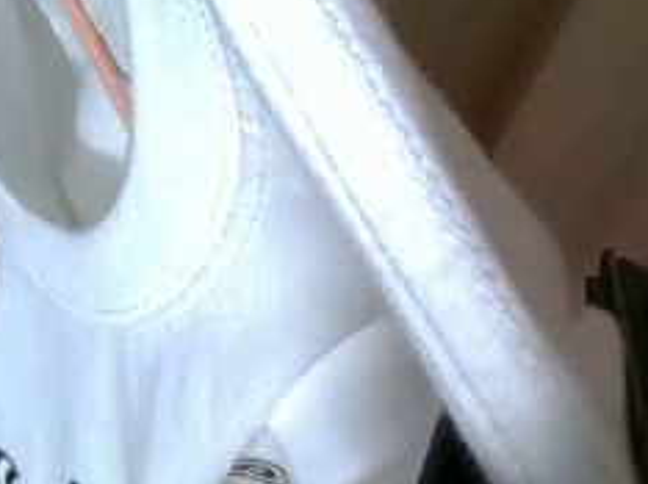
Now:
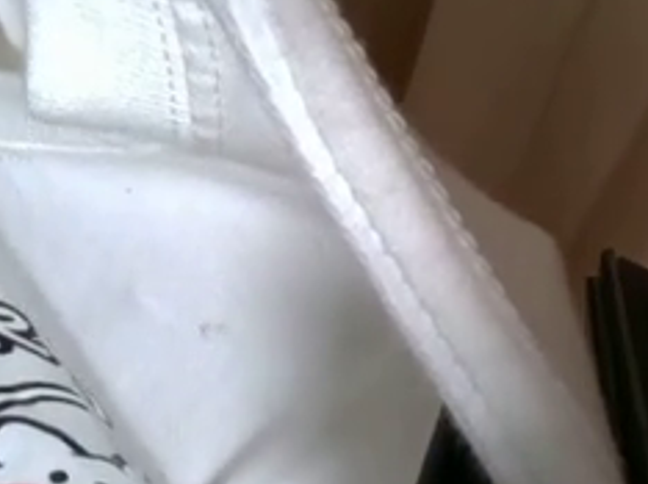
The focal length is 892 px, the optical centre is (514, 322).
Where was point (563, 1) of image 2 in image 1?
[640, 93]
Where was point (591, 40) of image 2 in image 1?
out of view
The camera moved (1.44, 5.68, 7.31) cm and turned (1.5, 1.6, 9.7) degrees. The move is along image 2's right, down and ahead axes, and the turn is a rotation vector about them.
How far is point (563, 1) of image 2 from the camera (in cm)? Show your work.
In image 1: (640, 93)
Lens distortion: small
With the camera's turn undone = (640, 93) rotated by (-1.5, -1.6, -9.7) degrees = (576, 103)
Parallax in y = 103 - 1 = 102 px
Pixels from centre = 103 - 322 = -219 px
Depth = (focal length * move down - pixels from centre * move ahead) / parallax = (892 * 5.68 - (-219) * 7.31) / 102 = (5066.56 - (-1600.89)) / 102 = 6667.45 / 102 = 65.4 cm
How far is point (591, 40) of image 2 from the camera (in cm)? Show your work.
In image 1: out of view, so can't triangulate
Depth by eye: about 65.8 cm
